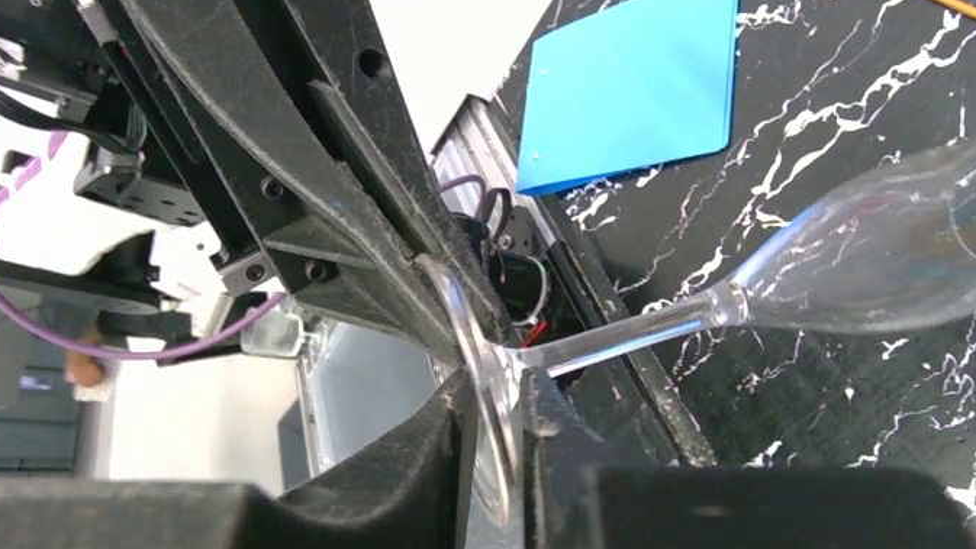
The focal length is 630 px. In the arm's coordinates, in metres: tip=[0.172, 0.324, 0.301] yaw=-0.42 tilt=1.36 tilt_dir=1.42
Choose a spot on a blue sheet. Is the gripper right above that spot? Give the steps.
Blue sheet: pixel (631, 80)
Going straight down, the gripper lands at: (943, 456)
Gap right in the image ≈ -0.159 m
Gap up in the image ≈ 0.330 m
Image right, in the arm's axes = (cos(yaw), sin(yaw)) = (cos(-0.42), sin(-0.42)) = (0.913, -0.408)
Image up, in the arm's axes = (-sin(yaw), cos(yaw)) = (0.408, 0.913)
Move = gap right · image right + gap up · image up = -0.159 · (0.913, -0.408) + 0.330 · (0.408, 0.913) = (-0.011, 0.366) m
Goal = tip + move = (0.172, 0.324) + (-0.011, 0.366) = (0.161, 0.690) m
Length of the move = √((-0.011)² + 0.366²) = 0.366 m
Lined up (within 0.02 m)? 0.366 ≥ 0.02, so no
